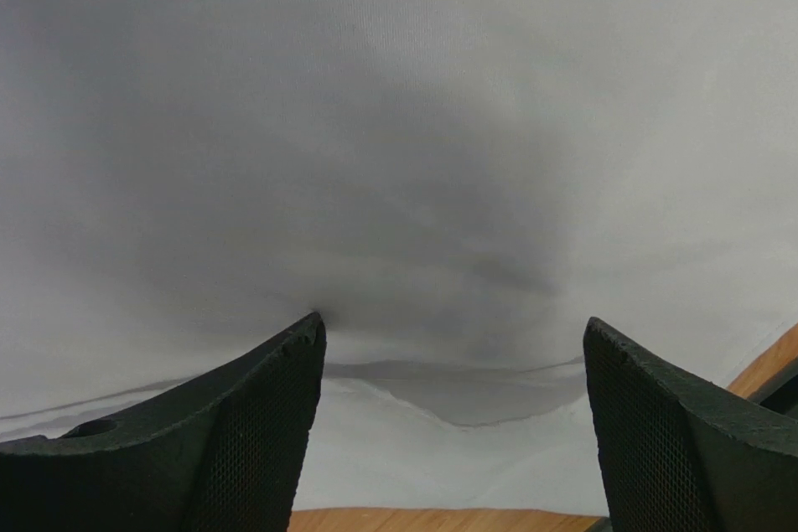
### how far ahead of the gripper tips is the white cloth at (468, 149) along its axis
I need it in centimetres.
2.2

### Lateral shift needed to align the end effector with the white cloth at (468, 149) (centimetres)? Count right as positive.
0.4

